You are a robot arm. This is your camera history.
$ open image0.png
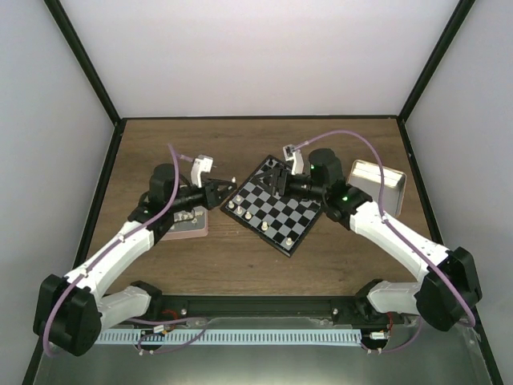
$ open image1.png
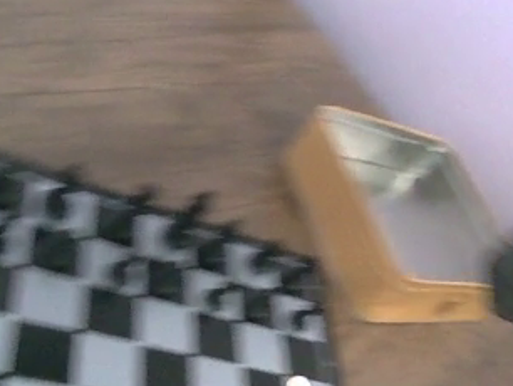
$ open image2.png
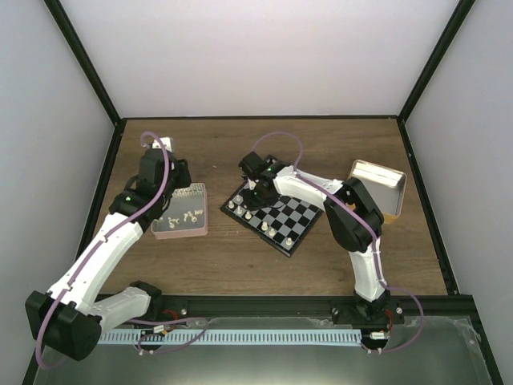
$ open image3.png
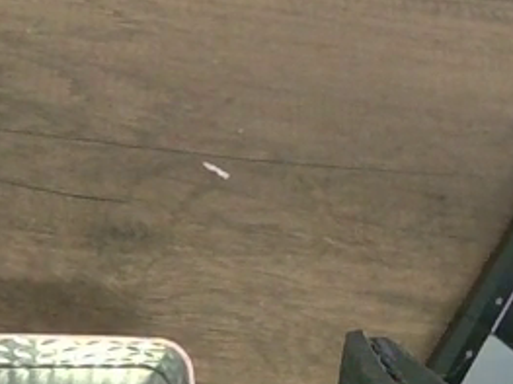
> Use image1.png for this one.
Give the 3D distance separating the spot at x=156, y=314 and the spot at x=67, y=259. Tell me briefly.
Approximately 5.6 cm.
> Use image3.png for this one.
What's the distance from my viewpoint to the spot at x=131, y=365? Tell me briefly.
33.5 cm, roughly.
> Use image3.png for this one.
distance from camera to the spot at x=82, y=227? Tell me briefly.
Close to 36.6 cm.
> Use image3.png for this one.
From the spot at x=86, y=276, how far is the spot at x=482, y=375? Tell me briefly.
That's roughly 18.6 cm.
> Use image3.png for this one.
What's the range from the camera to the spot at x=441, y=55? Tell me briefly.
It's roughly 47.8 cm from the lens.
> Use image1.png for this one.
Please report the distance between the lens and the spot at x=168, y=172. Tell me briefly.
It's about 49.3 cm away.
